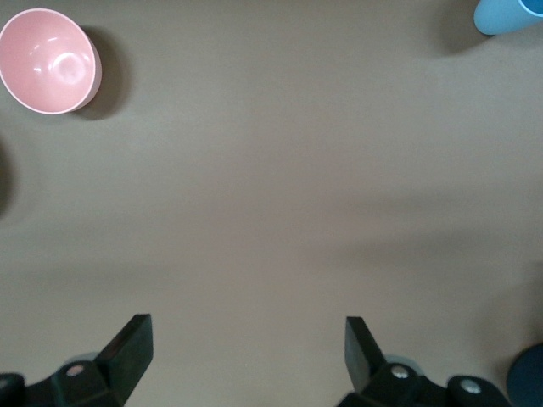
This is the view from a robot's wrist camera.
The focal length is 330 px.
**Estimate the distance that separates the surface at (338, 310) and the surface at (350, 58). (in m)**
Approx. 0.404 meters

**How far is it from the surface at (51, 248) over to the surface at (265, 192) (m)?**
Approx. 0.374 meters

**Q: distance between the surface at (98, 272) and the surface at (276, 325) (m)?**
Approx. 0.316 meters

